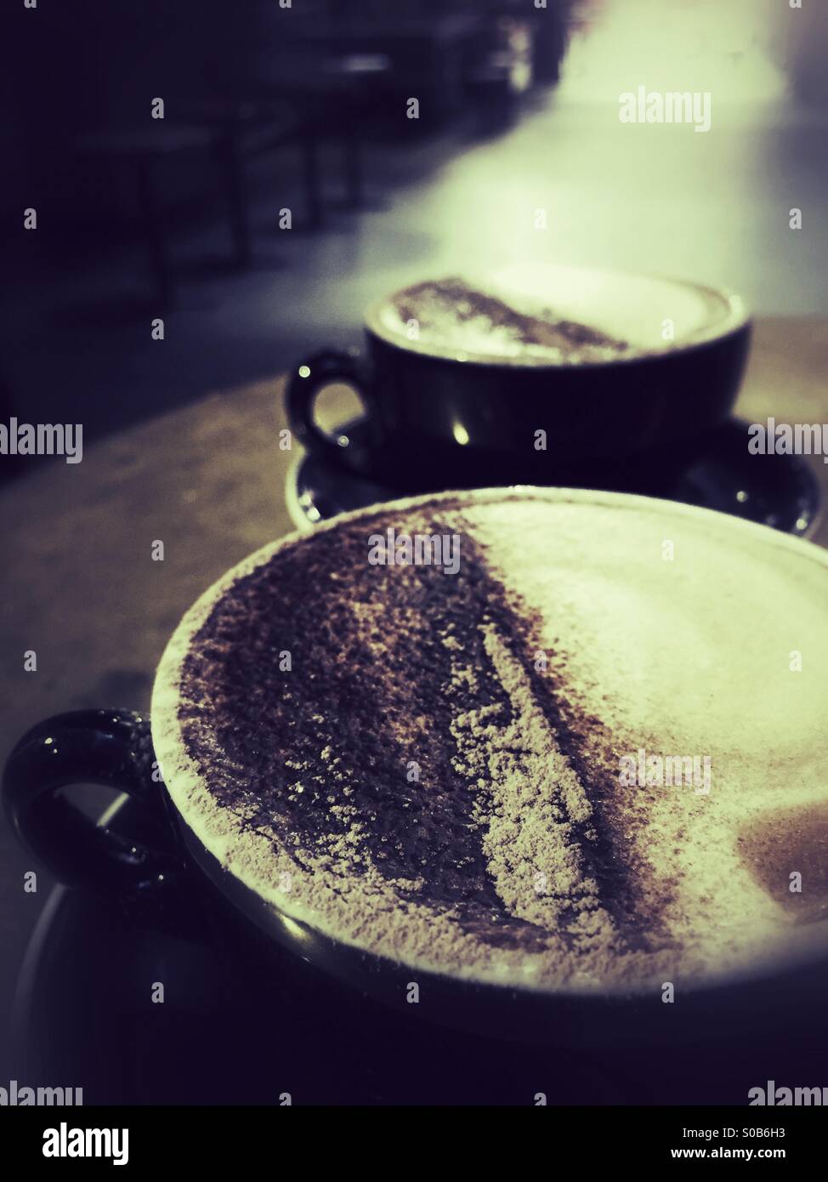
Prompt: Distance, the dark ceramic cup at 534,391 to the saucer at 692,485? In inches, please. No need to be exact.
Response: 3

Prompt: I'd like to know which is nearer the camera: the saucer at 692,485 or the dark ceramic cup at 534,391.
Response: dark ceramic cup

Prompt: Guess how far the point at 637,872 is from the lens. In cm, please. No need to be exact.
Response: 25

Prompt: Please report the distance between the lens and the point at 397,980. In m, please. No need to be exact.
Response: 0.23

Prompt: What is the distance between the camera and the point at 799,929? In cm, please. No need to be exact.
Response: 23

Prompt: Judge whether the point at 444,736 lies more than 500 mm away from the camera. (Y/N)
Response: N

